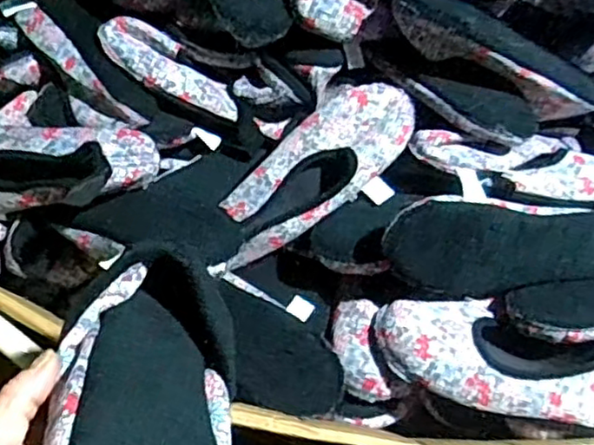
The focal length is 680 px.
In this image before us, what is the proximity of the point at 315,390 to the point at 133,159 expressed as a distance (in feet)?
0.931

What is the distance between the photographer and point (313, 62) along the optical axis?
2.486ft

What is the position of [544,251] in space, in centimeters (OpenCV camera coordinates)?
(24.2, 2.8, 67.5)

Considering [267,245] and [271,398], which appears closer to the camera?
[271,398]

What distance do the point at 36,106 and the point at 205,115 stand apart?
0.607 ft

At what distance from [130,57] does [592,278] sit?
0.521 meters

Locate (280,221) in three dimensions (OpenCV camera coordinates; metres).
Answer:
(-0.017, -0.001, 0.686)

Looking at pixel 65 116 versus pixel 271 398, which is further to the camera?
pixel 65 116

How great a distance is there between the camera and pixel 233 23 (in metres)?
0.698

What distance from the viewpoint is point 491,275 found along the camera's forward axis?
661 mm

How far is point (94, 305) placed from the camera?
379 millimetres

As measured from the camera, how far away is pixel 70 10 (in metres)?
0.771

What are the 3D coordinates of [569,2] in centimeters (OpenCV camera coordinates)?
(33.9, -27.4, 86.7)

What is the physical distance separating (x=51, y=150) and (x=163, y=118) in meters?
0.133

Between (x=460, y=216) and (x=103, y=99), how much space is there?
0.375 metres

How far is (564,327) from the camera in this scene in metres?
0.642

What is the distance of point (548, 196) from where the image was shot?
72.9cm

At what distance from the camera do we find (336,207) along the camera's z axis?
2.256 feet

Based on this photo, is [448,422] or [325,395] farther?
[448,422]

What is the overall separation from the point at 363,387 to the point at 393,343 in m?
0.055

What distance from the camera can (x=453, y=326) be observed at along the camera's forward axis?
64.4 cm
